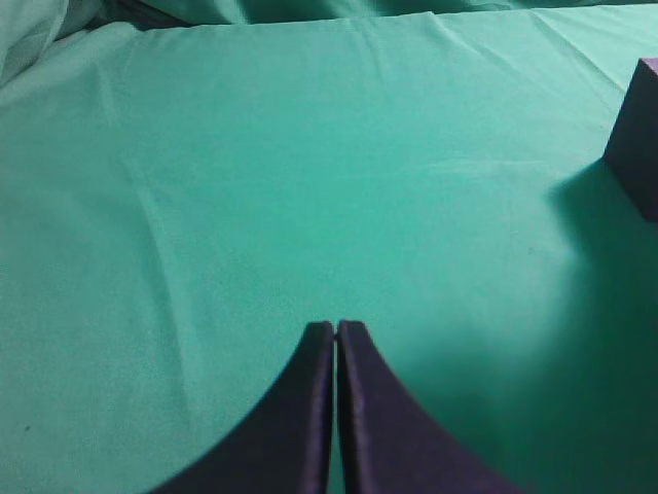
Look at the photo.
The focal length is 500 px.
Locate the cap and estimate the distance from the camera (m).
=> No cap in this image.
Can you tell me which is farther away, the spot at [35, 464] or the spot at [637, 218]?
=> The spot at [637, 218].
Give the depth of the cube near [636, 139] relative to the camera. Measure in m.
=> About 0.334 metres.
